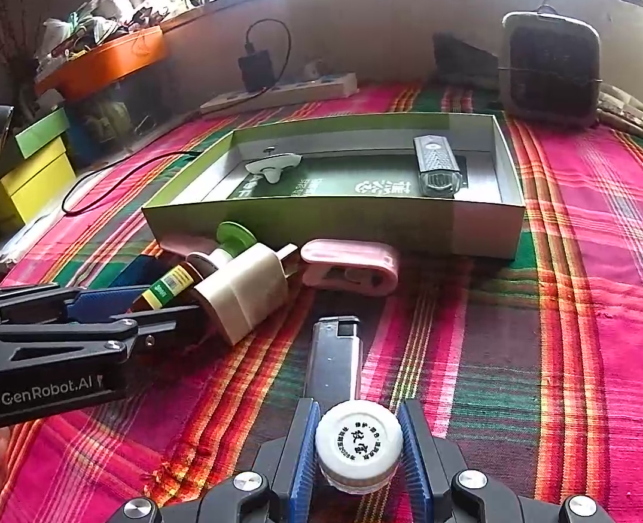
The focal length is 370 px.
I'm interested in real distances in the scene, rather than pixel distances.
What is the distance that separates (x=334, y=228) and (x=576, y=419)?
152mm

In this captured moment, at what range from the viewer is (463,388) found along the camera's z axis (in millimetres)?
131

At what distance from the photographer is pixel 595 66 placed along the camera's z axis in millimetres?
270

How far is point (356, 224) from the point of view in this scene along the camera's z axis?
0.647 feet

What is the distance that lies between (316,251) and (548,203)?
0.545 feet

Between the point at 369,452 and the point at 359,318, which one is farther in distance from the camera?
the point at 359,318

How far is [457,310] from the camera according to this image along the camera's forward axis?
0.532ft

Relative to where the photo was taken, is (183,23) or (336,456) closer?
(336,456)

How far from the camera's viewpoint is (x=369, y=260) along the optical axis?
169 millimetres

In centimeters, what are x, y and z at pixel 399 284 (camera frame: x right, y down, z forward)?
(3.9, 1.1, 18.3)

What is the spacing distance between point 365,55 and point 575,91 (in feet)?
1.16

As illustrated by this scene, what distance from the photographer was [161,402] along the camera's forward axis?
6.08 inches

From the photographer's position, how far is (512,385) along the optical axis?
126 millimetres

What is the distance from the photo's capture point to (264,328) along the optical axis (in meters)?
0.18

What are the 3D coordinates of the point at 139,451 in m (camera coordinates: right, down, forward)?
(-0.084, 0.081, 0.135)

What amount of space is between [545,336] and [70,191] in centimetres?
63.2

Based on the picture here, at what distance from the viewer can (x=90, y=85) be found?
0.52m

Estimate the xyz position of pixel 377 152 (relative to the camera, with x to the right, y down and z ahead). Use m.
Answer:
(0.046, -0.095, 0.307)

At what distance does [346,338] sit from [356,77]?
1.804 ft

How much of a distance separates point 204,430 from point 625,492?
0.562 ft

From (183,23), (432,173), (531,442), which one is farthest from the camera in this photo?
(183,23)

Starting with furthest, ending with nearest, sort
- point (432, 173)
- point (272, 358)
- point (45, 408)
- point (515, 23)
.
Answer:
point (515, 23) > point (432, 173) > point (272, 358) > point (45, 408)

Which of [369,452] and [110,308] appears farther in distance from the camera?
[110,308]
